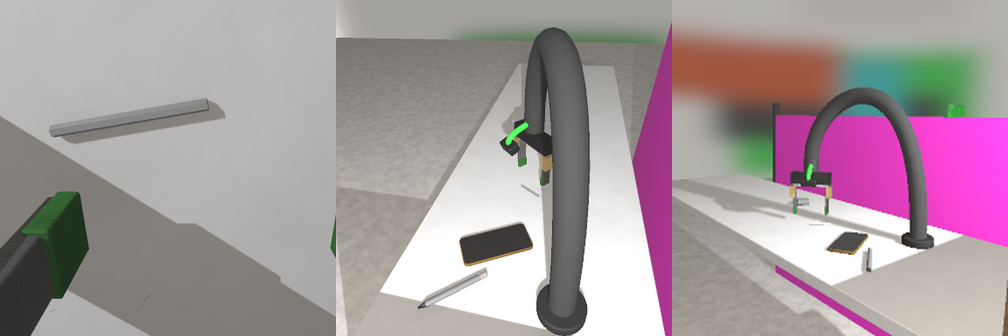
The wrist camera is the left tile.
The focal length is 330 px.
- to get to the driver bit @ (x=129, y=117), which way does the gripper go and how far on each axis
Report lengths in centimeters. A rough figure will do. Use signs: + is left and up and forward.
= 3, 3, 2
